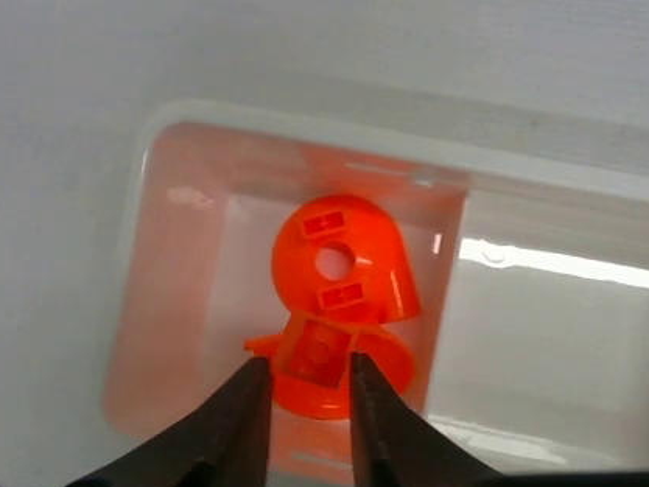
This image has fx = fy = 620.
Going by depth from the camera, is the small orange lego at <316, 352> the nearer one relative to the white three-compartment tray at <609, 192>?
No.
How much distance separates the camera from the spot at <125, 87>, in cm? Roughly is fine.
23 centimeters.
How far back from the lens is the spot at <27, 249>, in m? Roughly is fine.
0.23 meters.
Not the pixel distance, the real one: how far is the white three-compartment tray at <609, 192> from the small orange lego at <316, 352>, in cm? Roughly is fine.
9 centimeters.
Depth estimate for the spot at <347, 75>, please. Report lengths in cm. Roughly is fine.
23 centimeters.
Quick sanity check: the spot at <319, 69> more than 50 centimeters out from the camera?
No.
